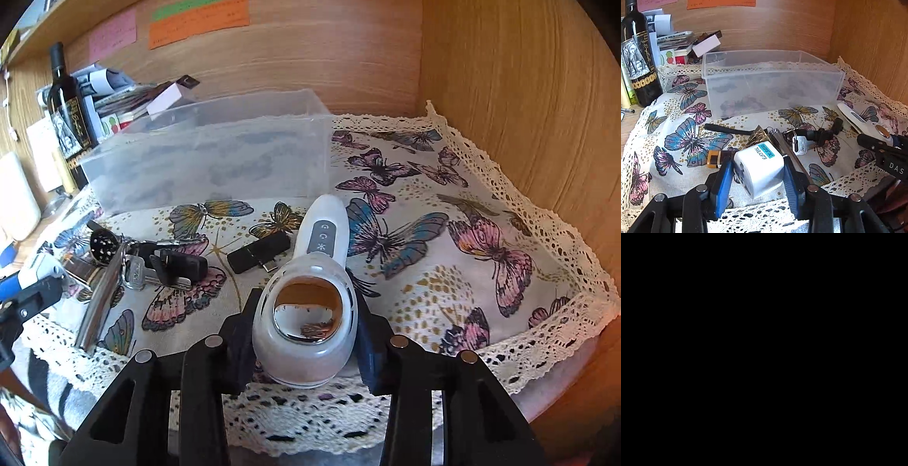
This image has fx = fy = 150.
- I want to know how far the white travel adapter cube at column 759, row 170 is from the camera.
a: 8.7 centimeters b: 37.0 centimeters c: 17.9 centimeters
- a
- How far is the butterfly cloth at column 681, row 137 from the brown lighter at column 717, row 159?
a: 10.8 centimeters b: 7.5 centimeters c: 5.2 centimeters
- b
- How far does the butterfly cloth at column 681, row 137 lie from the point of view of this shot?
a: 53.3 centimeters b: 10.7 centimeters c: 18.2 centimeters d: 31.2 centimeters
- c
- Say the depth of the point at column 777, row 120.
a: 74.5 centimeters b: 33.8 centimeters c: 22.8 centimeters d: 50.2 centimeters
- c
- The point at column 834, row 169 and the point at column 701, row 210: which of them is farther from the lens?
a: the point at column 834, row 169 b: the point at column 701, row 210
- a
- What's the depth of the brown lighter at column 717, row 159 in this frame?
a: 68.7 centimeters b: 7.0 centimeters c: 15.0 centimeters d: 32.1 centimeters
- c
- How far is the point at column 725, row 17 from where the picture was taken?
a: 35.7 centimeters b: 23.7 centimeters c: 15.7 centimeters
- a
